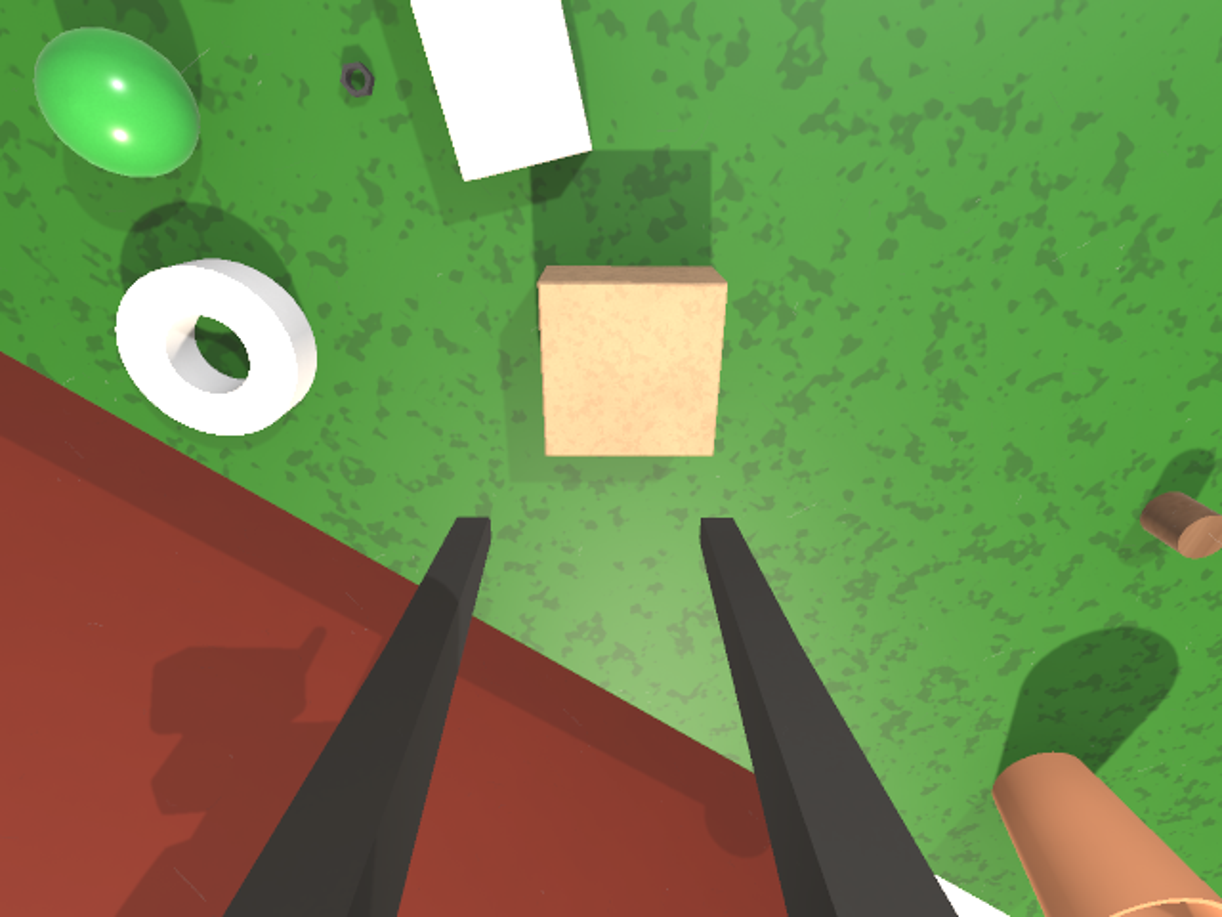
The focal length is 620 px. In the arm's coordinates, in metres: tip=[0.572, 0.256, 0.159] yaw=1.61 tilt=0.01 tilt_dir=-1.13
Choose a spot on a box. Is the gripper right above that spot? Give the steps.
Box: at (631, 360)
Going straight down, the gripper lands at: (599, 371)
Gap right in the image: about 0.012 m
Gap up in the image: about 0.005 m
Image right, in the arm's axes = (cos(yaw), sin(yaw)) = (cos(1.61), sin(1.61)) = (-0.039, 0.999)
Image up, in the arm's axes = (-sin(yaw), cos(yaw)) = (-0.999, -0.039)
Move = gap right * image right + gap up * image up = 0.012 * (-0.039, 0.999) + 0.005 * (-0.999, -0.039) = (-0.005, 0.012) m
Goal = tip + move = (0.572, 0.256) + (-0.005, 0.012) = (0.567, 0.268) m
Length of the move = sqrt((-0.005)^2 + 0.012^2) = 0.013 m
Lined up (within 0.02 m)? 0.013 < 0.02, so yes
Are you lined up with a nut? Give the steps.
Nut: at (348, 79)
Going straight down, the gripper lands at: (599, 371)
Gap right in the image: about -0.089 m
Gap up in the image: about 0.094 m
Image right, in the arm's axes = (cos(yaw), sin(yaw)) = (cos(1.61), sin(1.61)) = (-0.039, 0.999)
Image up, in the arm's axes = (-sin(yaw), cos(yaw)) = (-0.999, -0.039)
Move = gap right * image right + gap up * image up = -0.089 * (-0.039, 0.999) + 0.094 * (-0.999, -0.039) = (-0.090, -0.093) m
Goal = tip + move = (0.572, 0.256) + (-0.090, -0.093) = (0.482, 0.163) m
Length of the move = sqrt((-0.090)^2 + (-0.093)^2) = 0.129 m
Lined up (within 0.02 m)? 0.129 >= 0.02, so no
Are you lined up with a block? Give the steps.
Block: at (505, 81)
Going straight down, the gripper lands at: (599, 371)
Gap right in the image: about -0.031 m
Gap up in the image: about 0.092 m
Image right, in the arm's axes = (cos(yaw), sin(yaw)) = (cos(1.61), sin(1.61)) = (-0.039, 0.999)
Image up, in the arm's axes = (-sin(yaw), cos(yaw)) = (-0.999, -0.039)
Move = gap right * image right + gap up * image up = -0.031 * (-0.039, 0.999) + 0.092 * (-0.999, -0.039) = (-0.091, -0.035) m
Goal = tip + move = (0.572, 0.256) + (-0.091, -0.035) = (0.481, 0.221) m
Length of the move = sqrt((-0.091)^2 + (-0.035)^2) = 0.097 m
Lined up (within 0.02 m)? 0.097 >= 0.02, so no
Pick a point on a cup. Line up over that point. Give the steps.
Cup: at (1093, 847)
Going straight down, the gripper lands at: (599, 371)
Gap right in the image: about 0.258 m
Gap up in the image: about -0.244 m
Image right, in the arm's axes = (cos(yaw), sin(yaw)) = (cos(1.61), sin(1.61)) = (-0.039, 0.999)
Image up, in the arm's axes = (-sin(yaw), cos(yaw)) = (-0.999, -0.039)
Move = gap right * image right + gap up * image up = 0.258 * (-0.039, 0.999) + (-0.244) * (-0.999, -0.039) = (0.234, 0.267) m
Goal = tip + move = (0.572, 0.256) + (0.234, 0.267) = (0.806, 0.523) m
Length of the move = sqrt(0.234^2 + 0.267^2) = 0.355 m
Lined up before the move (within 0.02 m)? 0.355 >= 0.02, so no
